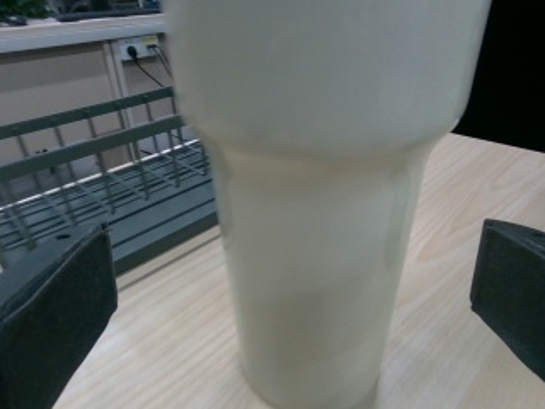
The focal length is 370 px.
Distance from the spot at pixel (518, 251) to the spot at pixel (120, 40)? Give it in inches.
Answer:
64.8
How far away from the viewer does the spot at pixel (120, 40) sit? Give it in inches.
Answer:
56.4
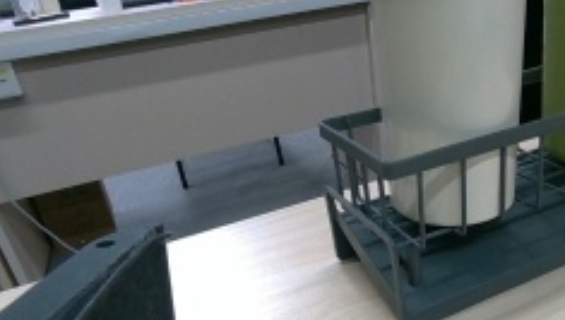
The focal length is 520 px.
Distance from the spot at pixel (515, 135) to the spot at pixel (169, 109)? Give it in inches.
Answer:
52.5
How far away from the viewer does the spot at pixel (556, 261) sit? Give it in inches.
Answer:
11.8
